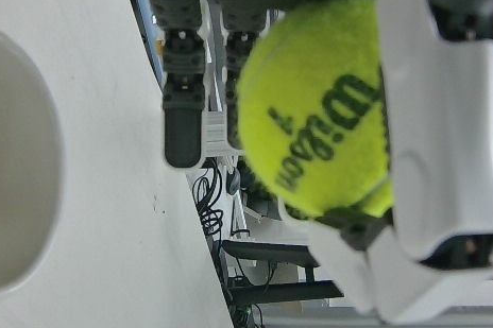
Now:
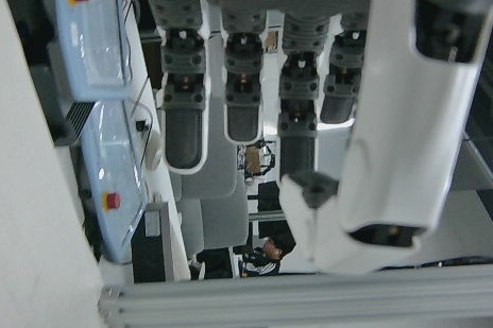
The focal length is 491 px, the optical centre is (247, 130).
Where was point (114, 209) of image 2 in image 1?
hidden
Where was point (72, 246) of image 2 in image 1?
[140, 71]
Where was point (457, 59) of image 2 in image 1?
on the gripper
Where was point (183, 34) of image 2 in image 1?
on the gripper
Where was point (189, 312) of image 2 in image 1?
hidden
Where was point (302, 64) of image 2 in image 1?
moved
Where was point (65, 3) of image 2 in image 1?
out of view
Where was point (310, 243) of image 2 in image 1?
on the gripper
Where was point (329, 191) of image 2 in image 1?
on the gripper
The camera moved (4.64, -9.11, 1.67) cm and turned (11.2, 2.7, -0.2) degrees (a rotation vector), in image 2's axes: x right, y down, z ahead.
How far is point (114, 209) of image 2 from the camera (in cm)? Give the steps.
In image 1: hidden, so can't triangulate
Depth ~ 81.9 cm
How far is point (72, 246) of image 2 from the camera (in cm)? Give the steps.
In image 1: (140, 71)
Lens distortion: small
Corrected for the turn = (140, 71) rotated by (-11.2, -2.7, 0.2) degrees = (116, 167)
Disparity in y = 167 - 246 = -79 px
Pixels from centre = 167 - 130 = 37 px
Depth = (focal length * move down - pixels from centre * move ahead) / disparity = (491 * (-9.11) - 37 * 1.67) / (-79) = (-4473.01 - 61.79) / (-79) = -4534.8 / (-79) = 57.4 cm
